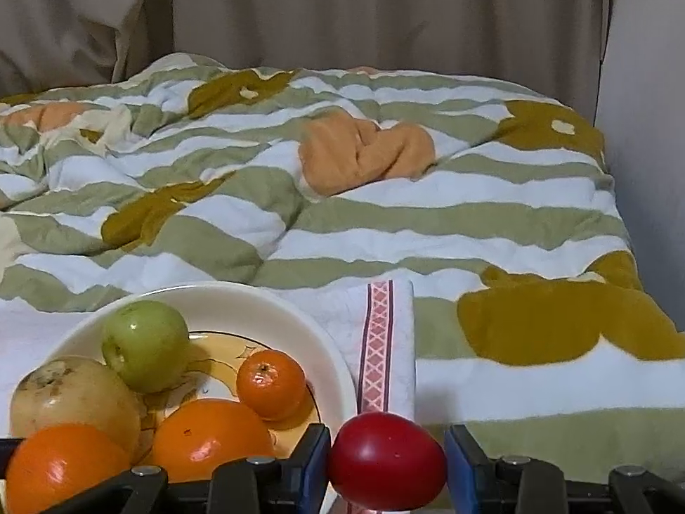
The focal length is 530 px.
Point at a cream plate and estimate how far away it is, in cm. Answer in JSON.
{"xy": [235, 295], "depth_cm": 31.2}
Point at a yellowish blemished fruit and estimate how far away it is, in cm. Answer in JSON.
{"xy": [72, 396], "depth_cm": 21.7}
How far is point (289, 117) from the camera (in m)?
0.942
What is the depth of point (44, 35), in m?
1.045
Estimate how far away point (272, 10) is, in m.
1.180
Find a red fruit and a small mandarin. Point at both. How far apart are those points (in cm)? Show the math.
Red fruit: at (386, 461), depth: about 12.8 cm
Small mandarin: at (272, 383), depth: about 26.4 cm
Difference in the image plane: about 5.8 cm
Depth difference = 26.4 - 12.8 = 13.6 cm
Total distance = sqrt(difference in the image plane^2 + depth difference^2) = sqrt(5.8^2 + 13.6^2) = 14.8 cm
